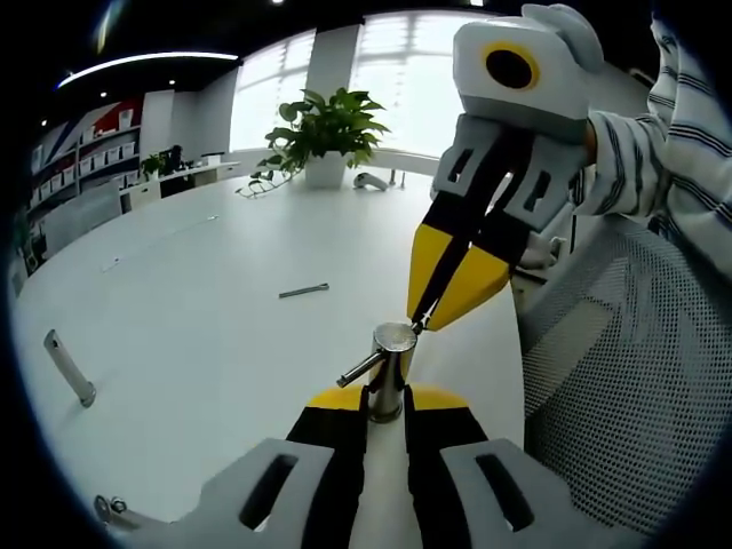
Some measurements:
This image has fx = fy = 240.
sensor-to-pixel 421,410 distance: 7.9 cm
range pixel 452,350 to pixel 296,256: 22.2 cm
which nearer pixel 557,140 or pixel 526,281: pixel 557,140
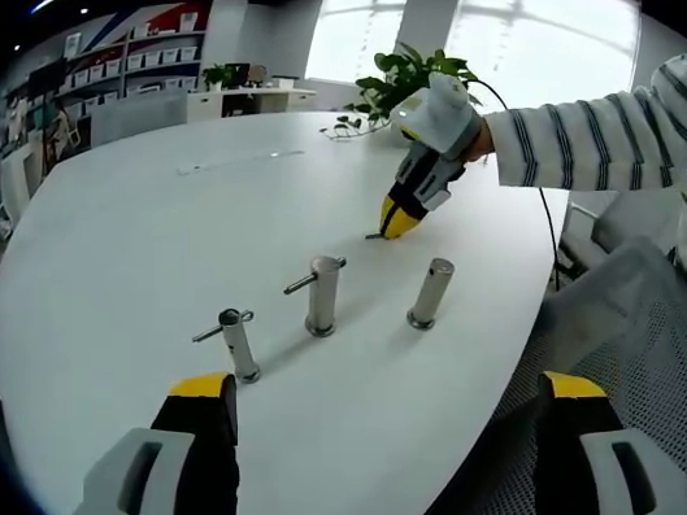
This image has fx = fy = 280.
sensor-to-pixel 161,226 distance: 30.5 cm
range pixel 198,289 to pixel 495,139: 33.9 cm
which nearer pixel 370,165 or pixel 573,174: pixel 573,174
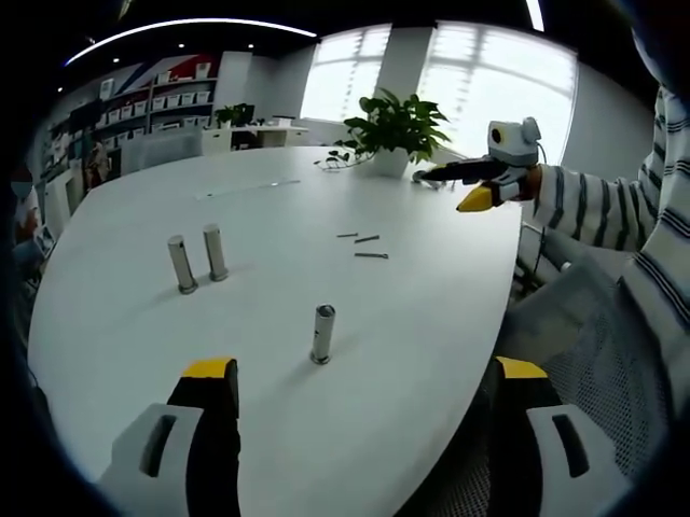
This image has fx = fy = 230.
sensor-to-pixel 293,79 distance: 340.5 cm
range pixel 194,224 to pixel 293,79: 491.9 cm
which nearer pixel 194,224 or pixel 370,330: pixel 370,330
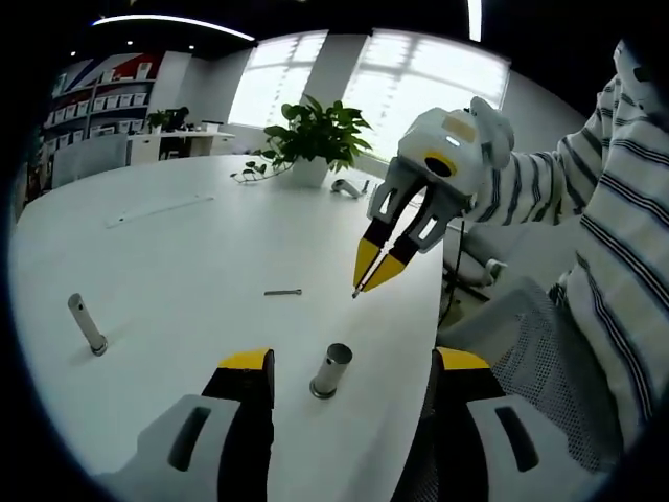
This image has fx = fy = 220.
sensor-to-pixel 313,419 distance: 15.2 cm
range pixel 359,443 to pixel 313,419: 4.7 cm
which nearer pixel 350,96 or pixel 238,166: pixel 238,166
